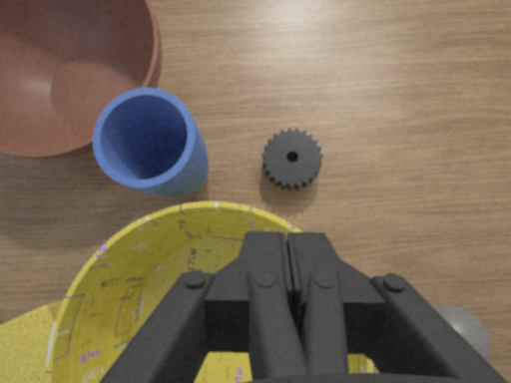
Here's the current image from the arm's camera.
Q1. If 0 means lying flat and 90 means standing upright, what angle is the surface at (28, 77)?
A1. About 44°.

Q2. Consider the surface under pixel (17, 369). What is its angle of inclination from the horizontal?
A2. About 0°.

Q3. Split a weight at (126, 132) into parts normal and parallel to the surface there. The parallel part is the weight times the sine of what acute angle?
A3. About 88°.

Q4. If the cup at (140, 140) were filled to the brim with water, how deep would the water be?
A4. About 3 inches.

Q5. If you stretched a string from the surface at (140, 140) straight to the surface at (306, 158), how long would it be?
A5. About 4 inches.

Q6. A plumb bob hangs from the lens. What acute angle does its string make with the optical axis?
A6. About 9°.

